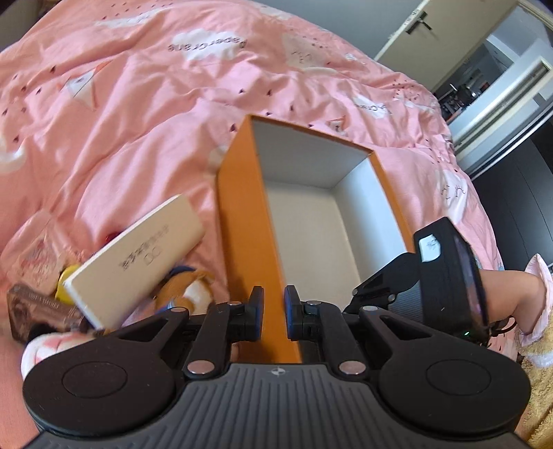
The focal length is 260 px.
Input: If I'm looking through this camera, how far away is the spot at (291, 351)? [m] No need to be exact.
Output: 0.17 m
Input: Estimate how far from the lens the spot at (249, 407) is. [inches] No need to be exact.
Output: 2 in
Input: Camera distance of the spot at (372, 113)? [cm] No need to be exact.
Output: 64 cm
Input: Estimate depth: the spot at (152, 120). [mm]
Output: 309 mm
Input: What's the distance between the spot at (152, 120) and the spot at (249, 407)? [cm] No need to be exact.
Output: 37 cm
